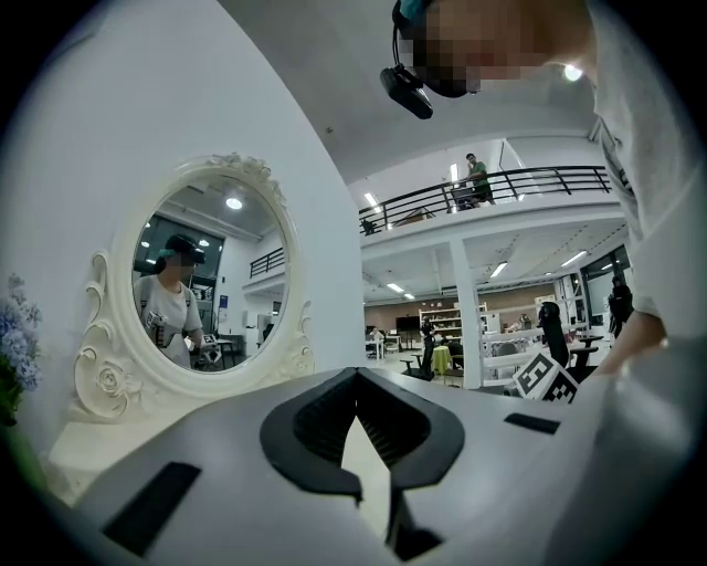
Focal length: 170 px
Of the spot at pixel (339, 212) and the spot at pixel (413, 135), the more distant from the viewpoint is the spot at pixel (413, 135).
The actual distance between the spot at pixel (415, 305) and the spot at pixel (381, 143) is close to 17.9 feet.
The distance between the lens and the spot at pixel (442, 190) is 9.6 feet.
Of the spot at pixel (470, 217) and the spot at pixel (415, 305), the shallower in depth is the spot at pixel (470, 217).
